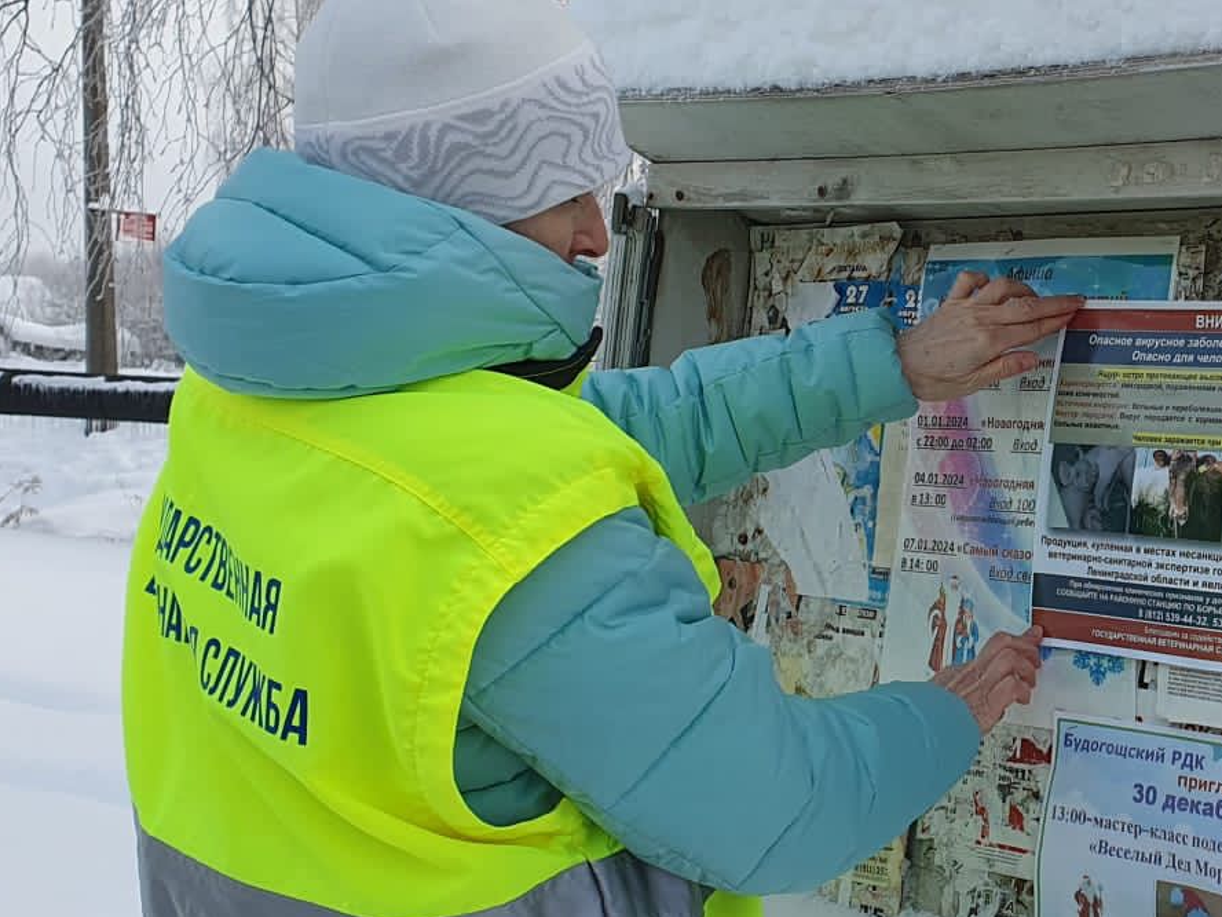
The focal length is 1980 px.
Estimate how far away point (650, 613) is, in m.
1.318
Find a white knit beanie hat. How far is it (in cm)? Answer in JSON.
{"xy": [456, 88], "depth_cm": 143.2}
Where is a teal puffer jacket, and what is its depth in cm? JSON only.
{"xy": [615, 589], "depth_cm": 130.5}
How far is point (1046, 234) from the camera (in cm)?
180.5
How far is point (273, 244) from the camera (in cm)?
134.6
